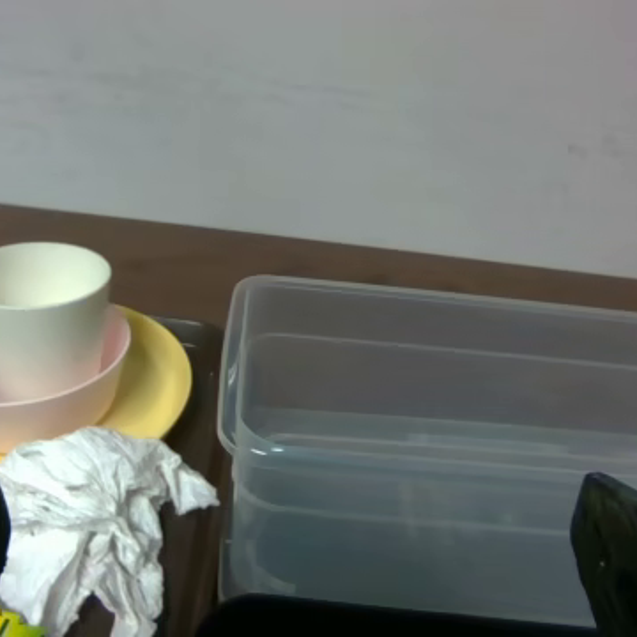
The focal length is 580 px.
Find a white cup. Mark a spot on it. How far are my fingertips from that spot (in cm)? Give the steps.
Where the fingertips would meet: pixel (278, 526), depth: about 9.5 cm
White cup: pixel (30, 285), depth: about 32.2 cm
Ahead = object depth - fingertip depth = 32.2 - 9.5 = 22.7 cm
Right of the fingertips: about -14.0 cm
Down from the fingertips: about -5.2 cm
Distance = sqrt(ahead^2 + right^2 + down^2) = sqrt(22.7^2 + (-14.0)^2 + (-5.2)^2) = 27.2 cm
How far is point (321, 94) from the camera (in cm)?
54.5
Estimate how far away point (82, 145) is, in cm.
58.0
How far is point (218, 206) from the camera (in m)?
0.61
